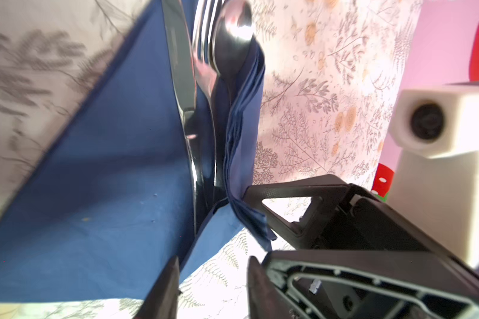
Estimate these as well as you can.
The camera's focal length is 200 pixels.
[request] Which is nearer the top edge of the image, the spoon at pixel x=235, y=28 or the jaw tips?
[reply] The spoon at pixel x=235, y=28 is closer to the top edge than the jaw tips.
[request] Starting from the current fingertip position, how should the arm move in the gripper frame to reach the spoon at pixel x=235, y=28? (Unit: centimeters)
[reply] My fingers reach the spoon once I move 1.7 cm to the right, 9.7 cm up and 9.9 cm forward.
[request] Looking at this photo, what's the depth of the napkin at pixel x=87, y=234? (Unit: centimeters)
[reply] The napkin appears at a camera distance of 11.5 cm.
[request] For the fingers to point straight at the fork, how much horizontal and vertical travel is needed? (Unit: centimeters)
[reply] Relative to where the gripper currently aims, the fork lies 0.4 cm to the left and 10.3 cm up.
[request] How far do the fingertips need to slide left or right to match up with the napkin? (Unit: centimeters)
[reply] The horizontal offset in the image from the tool tip to the napkin is 7.1 cm to the left.
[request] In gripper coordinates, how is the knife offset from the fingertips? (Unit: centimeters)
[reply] The fingertips will meet the knife after a gripper-frame move of 2.1 cm to the left, 10.0 cm up and 7.7 cm forward.
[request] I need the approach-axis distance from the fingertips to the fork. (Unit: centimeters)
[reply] The remaining forward travel before the fingers are even with the fork is 9.0 cm.
